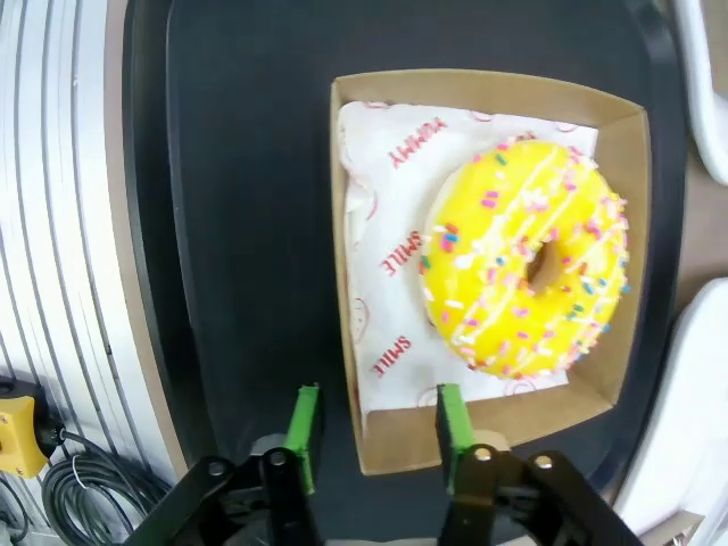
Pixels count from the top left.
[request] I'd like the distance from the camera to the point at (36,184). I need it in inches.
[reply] 9.5in
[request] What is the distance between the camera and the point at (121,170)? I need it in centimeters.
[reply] 13.1cm
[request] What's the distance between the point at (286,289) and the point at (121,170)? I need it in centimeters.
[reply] 8.1cm
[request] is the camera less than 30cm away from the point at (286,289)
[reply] yes
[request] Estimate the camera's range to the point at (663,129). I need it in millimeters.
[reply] 174mm
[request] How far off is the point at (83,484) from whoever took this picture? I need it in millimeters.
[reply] 295mm
